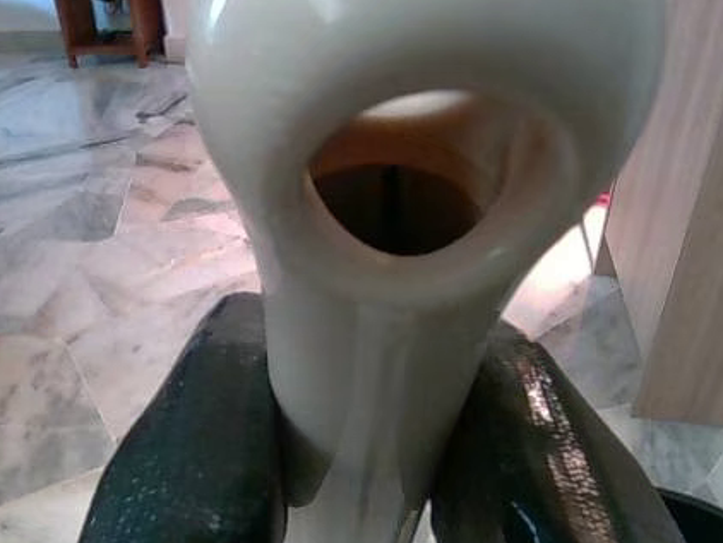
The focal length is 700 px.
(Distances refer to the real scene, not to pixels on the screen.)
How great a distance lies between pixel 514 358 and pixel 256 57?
43 mm

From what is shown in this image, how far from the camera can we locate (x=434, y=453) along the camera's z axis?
7.7 centimetres

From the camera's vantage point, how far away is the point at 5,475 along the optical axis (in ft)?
3.193

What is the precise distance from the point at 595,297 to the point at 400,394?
51.29 inches

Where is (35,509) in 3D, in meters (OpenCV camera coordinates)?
(-0.450, 0.329, 0.925)

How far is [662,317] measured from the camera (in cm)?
95.8

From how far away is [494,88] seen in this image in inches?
2.87

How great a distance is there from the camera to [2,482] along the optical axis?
0.964 meters

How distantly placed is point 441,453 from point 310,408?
0.019 metres

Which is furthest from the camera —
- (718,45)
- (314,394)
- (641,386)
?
(641,386)

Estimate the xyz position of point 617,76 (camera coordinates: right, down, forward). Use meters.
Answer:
(0.026, -0.020, 0.074)

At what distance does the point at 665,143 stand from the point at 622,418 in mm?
397

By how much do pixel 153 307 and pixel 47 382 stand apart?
24.3 cm

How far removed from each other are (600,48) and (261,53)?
0.033m

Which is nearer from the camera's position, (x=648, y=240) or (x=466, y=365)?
(x=466, y=365)

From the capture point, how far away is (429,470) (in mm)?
80

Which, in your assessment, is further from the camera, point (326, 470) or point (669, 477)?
point (669, 477)

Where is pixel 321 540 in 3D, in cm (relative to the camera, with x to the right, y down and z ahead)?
(-0.5, 3.4, 8.9)

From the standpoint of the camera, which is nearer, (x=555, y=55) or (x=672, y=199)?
(x=555, y=55)

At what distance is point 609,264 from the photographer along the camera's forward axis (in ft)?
4.381

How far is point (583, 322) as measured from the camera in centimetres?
124.0

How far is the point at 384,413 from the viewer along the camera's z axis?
0.218 ft

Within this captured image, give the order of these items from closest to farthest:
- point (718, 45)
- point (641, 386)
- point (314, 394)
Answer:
point (314, 394), point (718, 45), point (641, 386)
